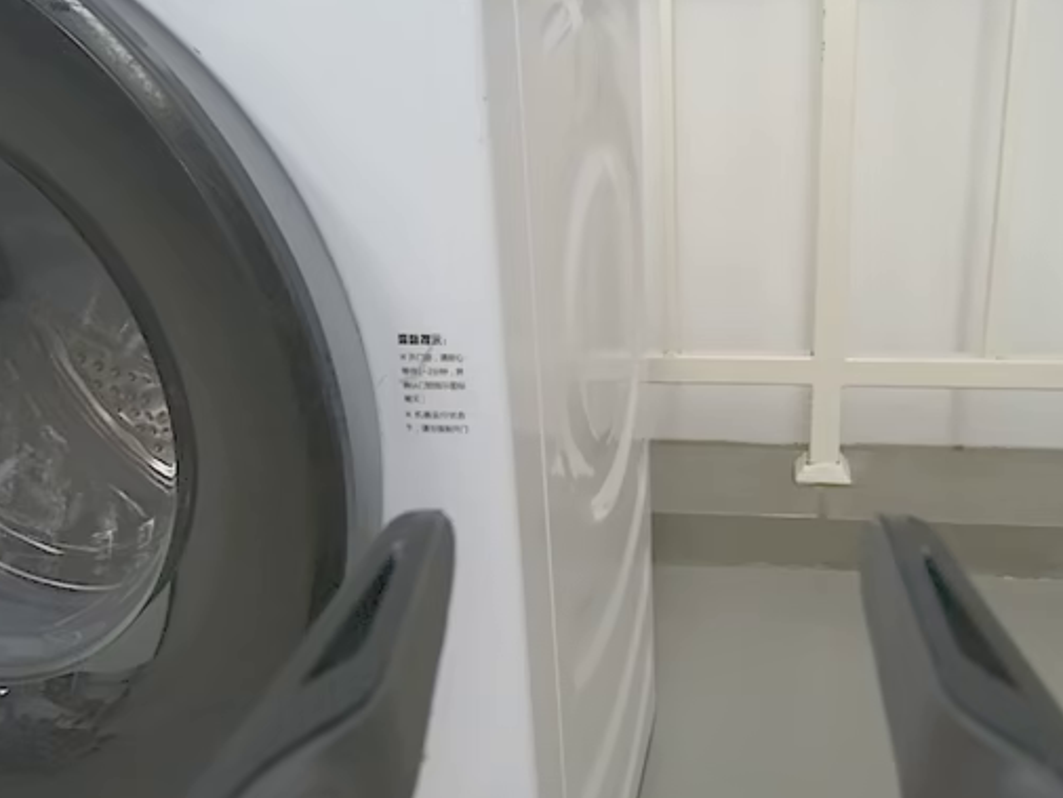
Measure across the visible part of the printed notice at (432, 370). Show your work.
Physical size ≈ 5.0 cm
Edges: (431, 334), (435, 435)
Size in the image = √((435 − 431)² + (435 − 334)²) = 101 px
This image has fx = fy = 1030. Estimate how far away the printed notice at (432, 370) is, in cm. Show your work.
Depth = focal length × physical size ÷ size in the image = 1030 × 5.0 ÷ 101 = 51.0 cm
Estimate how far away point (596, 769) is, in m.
0.75
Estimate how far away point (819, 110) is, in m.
1.47
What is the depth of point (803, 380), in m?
1.52
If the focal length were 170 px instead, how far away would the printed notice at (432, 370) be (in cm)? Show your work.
Depth = focal length × physical size ÷ size in the image = 170 × 5.0 ÷ 101 = 8.4 cm
